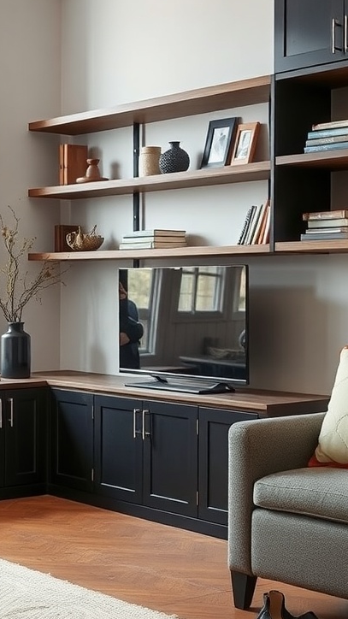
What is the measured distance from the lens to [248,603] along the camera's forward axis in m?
3.97

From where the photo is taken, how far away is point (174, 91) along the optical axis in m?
5.91

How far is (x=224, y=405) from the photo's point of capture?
499cm

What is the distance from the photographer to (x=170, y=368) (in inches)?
221

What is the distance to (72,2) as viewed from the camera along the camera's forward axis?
6.71m

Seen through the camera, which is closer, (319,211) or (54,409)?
(319,211)

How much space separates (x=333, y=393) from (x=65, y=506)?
221 cm

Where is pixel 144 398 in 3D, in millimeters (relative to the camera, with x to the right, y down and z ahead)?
(-148, 441, 5491)

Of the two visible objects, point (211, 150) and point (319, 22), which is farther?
point (211, 150)

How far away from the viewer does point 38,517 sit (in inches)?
219

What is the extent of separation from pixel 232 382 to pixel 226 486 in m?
0.51

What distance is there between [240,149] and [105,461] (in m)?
1.75

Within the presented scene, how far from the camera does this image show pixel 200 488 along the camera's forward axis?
16.9ft

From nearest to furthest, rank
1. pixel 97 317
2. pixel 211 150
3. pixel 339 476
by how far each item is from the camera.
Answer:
pixel 339 476
pixel 211 150
pixel 97 317

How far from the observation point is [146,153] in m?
5.83

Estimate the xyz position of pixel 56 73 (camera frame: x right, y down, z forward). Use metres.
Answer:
(-0.73, -1.46, 6.80)

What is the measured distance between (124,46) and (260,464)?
3.17 metres

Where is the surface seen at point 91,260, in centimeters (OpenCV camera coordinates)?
(-49, -29, 651)

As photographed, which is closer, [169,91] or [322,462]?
[322,462]

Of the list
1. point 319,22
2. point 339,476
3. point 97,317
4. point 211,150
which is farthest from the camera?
point 97,317

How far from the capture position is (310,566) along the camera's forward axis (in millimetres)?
3716

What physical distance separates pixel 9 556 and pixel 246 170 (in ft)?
6.57

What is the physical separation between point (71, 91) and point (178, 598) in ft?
11.9
